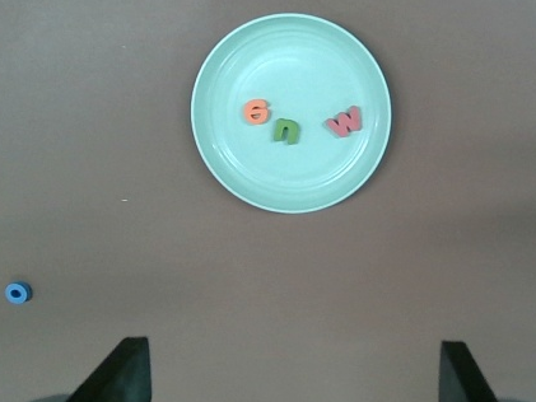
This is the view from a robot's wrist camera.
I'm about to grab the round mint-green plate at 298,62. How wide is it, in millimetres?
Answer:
197 millimetres, roughly.
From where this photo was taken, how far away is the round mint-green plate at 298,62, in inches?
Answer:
Maybe 19.5 inches.
